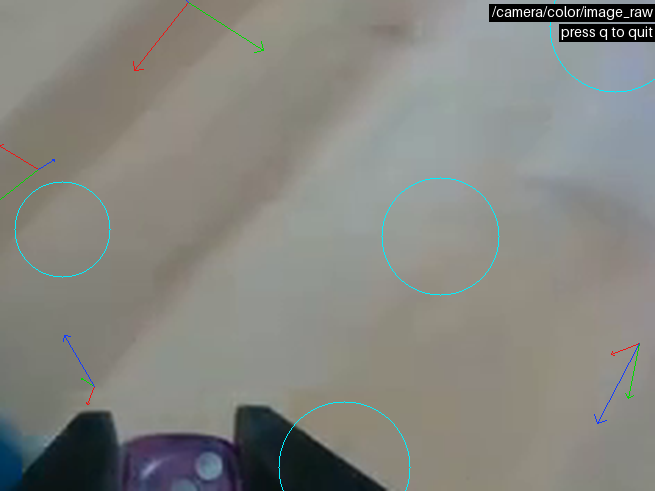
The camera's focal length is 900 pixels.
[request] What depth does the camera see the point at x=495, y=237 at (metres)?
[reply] Approx. 0.267 m.
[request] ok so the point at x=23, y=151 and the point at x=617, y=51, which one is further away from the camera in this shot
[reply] The point at x=617, y=51.
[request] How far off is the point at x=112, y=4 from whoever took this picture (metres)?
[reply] Approx. 0.273 m.
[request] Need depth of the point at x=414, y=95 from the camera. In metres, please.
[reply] Approx. 0.286 m.
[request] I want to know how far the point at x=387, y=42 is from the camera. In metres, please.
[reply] Approx. 0.295 m.
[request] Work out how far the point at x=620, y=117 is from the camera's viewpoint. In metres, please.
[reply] Approx. 0.304 m.
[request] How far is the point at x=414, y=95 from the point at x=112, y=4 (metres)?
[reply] Approx. 0.095 m.
